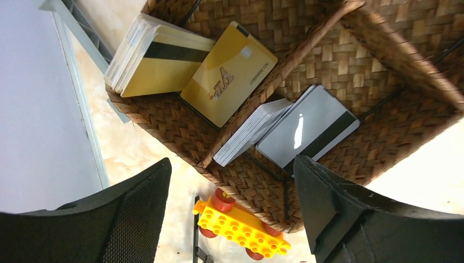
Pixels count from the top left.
Relative to the gripper, how far over to the left or right is the brown woven basket seen at (352, 46)?
Answer: Right 9.7 centimetres
Forward gap along the gripper's pointing direction between gripper tips and the small yellow toy block?
Answer: 0.8 centimetres
Ignoring left-right and up-down, how far ahead of the fingers along the gripper's pointing direction is the brown woven basket seen at (352, 46)?
Answer: 9.9 centimetres
